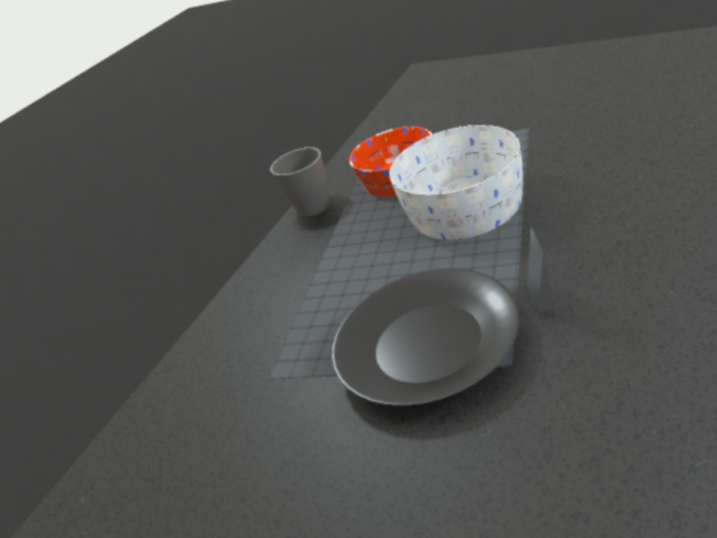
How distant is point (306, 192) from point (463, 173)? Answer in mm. About 248 mm.
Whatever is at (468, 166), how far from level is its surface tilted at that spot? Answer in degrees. About 78 degrees.
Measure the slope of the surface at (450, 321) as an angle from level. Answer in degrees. About 0 degrees.
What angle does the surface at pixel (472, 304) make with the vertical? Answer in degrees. About 70 degrees.
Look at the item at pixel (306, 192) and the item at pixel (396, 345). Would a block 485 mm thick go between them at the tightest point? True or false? False.
